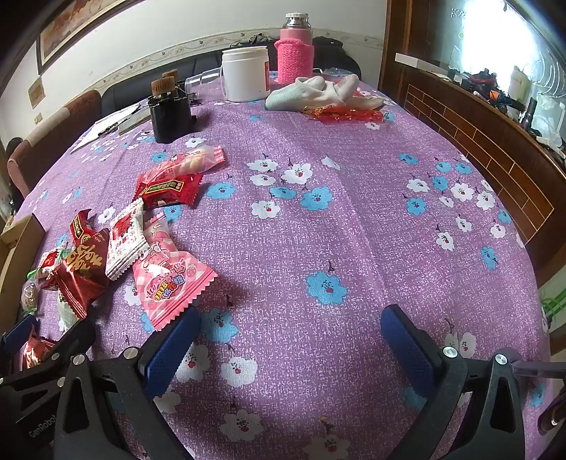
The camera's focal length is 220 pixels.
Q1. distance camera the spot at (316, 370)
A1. Approximately 94mm.

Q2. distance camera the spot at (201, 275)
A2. Approximately 98mm.

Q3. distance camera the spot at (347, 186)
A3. Approximately 171mm.

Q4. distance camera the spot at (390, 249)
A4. Approximately 135mm.

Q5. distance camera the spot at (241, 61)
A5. Approximately 258mm.

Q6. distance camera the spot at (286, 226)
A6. Approximately 148mm.

